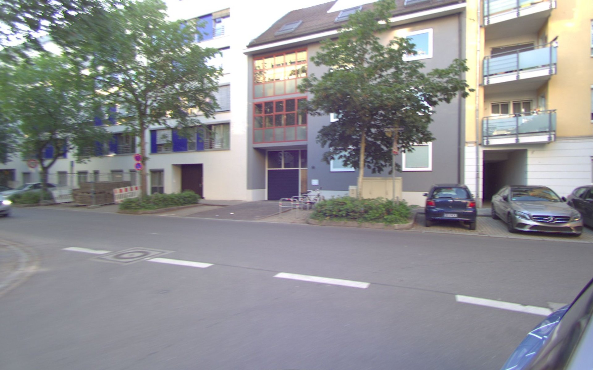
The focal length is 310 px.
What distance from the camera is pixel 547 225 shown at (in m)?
9.11

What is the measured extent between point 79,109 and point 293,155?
16.1m

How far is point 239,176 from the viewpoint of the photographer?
21.2 m

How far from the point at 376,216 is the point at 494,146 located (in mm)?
8371

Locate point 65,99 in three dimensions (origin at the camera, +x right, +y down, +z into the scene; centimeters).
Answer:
(-1819, -632, 2456)

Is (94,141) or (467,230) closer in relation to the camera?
(467,230)

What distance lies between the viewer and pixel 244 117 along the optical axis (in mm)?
21081

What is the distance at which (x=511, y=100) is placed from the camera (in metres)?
16.2

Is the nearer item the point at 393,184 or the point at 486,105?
the point at 393,184

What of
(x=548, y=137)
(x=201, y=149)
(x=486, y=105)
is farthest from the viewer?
(x=201, y=149)

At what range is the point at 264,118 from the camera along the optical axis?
21470 mm

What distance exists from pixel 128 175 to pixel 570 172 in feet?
95.6

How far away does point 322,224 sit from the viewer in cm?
1154

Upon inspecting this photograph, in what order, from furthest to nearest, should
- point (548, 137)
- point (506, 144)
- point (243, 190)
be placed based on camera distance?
point (243, 190), point (506, 144), point (548, 137)

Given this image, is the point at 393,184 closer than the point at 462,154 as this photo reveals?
Yes

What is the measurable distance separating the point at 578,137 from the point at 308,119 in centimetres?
1309

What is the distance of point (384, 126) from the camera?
438 inches

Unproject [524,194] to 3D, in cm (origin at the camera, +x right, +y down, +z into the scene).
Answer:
(926, 51, 1224)

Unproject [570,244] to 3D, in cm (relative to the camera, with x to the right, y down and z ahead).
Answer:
(710, 154, 783)

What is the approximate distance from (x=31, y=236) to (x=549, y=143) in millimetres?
20346

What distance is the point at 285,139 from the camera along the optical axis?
19.8 meters

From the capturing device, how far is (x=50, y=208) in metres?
18.7

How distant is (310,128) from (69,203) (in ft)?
56.8
